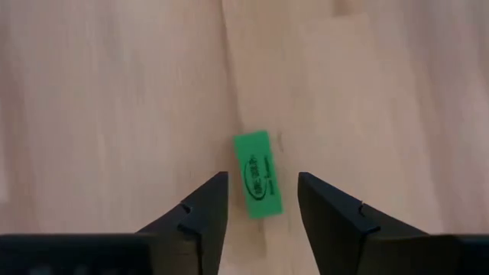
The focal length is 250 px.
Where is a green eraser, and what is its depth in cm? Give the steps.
Location: (257, 173)
Edge pixels: (250, 133), (266, 216)
Size in pixels = sqrt((266 - 250)^2 + (216 - 133)^2) = 85 px
Real size: about 4.8 cm
Depth = focal length * real size / size in pixels = 250 * 4.8 / 85 = 14.1 cm
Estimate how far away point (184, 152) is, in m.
0.148
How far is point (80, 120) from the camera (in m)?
0.146
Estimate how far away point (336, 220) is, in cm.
7.3
